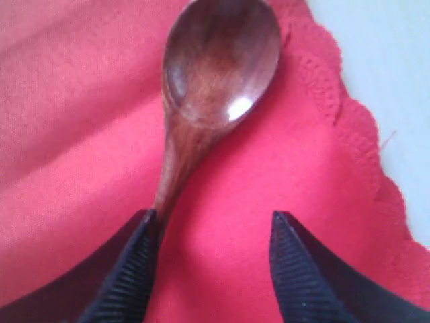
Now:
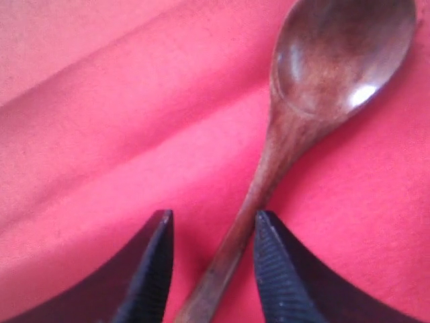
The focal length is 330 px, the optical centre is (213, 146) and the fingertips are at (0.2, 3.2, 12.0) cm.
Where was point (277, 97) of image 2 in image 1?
[171, 109]
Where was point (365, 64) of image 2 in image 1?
[247, 75]
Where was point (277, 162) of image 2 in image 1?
[178, 171]
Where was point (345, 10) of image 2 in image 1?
[222, 27]
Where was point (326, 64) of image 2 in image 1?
[213, 76]
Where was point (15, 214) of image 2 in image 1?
out of view
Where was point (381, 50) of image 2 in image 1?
[259, 62]
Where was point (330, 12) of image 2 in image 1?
[210, 29]
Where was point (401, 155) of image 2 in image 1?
[285, 154]
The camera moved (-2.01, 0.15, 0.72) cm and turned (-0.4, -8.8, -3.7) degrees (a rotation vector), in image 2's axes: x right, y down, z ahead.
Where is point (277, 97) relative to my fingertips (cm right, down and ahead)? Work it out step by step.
Match in image 1: (171, 109)
Lens distortion: small
With the camera's turn undone = (171, 109) rotated by (0.4, 8.8, 3.7) degrees = (224, 106)
Parallax in x = 224 - 277 = -53 px
Pixels from centre = 224 - 213 = 11 px
Depth = (focal length * move right - pixels from centre * move ahead) / parallax = (330 * (-2.01) - 11 * 0.72) / (-53) = (-663.3 - 7.92) / (-53) = -671.22 / (-53) = 12.7 cm
Right of the camera = (x - centre x) * depth / focal length = (277 - 213) * 12.7 / 330 = 2.5 cm
Down from the camera = (y - centre y) * depth / focal length = (97 - 146) * 12.7 / 330 = -1.9 cm
From the fingertips = (right, down, depth) - fingertips = (2.5, -1.9, 12.7) - (0.2, 3.2, 12.0) = (2.3, -5.1, 0.7) cm
Would closing now pinch that exact spot? no
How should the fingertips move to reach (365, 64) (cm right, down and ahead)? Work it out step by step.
Match in image 1: (247, 75)
Lens distortion: small
With the camera's turn undone = (247, 75) rotated by (0.4, 8.8, 3.7) degrees = (304, 75)
Parallax in x = 304 - 365 = -61 px
Pixels from centre = 304 - 213 = 91 px
Depth = (focal length * move right - pixels from centre * move ahead) / parallax = (330 * (-2.01) - 91 * 0.72) / (-61) = (-663.3 - 65.52) / (-61) = -728.82 / (-61) = 11.9 cm
Right of the camera = (x - centre x) * depth / focal length = (365 - 213) * 11.9 / 330 = 5.5 cm
Down from the camera = (y - centre y) * depth / focal length = (64 - 146) * 11.9 / 330 = -3.0 cm
From the fingertips = (right, down, depth) - fingertips = (5.5, -3.0, 11.9) - (0.2, 3.2, 12.0) = (5.3, -6.2, -0.1) cm
Would closing now pinch that exact spot? no
